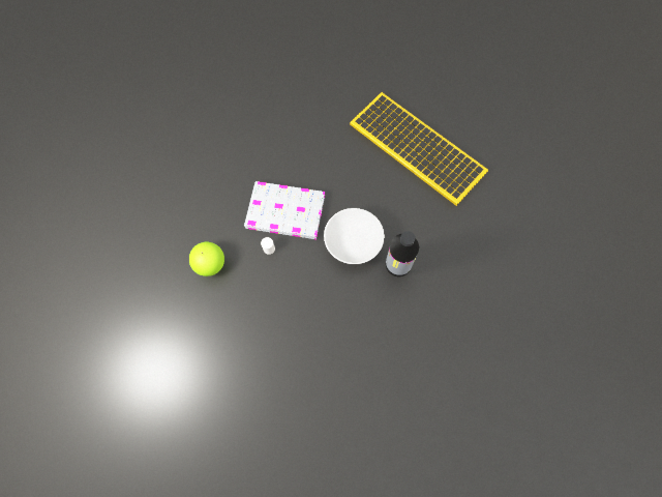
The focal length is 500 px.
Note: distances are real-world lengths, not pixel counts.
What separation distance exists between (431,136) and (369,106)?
18.7cm

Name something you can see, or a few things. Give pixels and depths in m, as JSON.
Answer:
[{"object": "bowl", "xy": [354, 236], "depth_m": 1.218}, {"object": "bottle", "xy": [401, 254], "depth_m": 1.060}, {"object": "keyboard", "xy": [419, 148], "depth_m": 1.286}, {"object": "book", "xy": [284, 210], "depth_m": 1.227}]

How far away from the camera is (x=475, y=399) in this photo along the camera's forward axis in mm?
1086

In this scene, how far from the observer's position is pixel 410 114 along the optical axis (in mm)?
1326

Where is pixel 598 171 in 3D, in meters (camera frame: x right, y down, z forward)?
(0.687, -0.198, 1.274)

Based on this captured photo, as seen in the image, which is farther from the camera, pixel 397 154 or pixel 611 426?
pixel 397 154

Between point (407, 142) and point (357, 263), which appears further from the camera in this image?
point (407, 142)

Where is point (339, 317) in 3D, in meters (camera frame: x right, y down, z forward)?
(0.020, 0.160, 1.153)

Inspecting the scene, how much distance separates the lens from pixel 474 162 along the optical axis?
4.177 ft

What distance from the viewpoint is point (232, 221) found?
124.1 cm

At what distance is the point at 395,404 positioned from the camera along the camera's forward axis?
108.5 cm

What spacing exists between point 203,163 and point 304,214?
314 mm

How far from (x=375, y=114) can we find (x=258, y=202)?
39.7cm

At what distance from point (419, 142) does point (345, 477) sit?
2.694ft

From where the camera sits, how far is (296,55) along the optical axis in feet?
4.649

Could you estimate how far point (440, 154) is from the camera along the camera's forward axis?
1.279 metres

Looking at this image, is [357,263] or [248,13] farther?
[248,13]

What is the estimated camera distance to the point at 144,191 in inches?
50.16
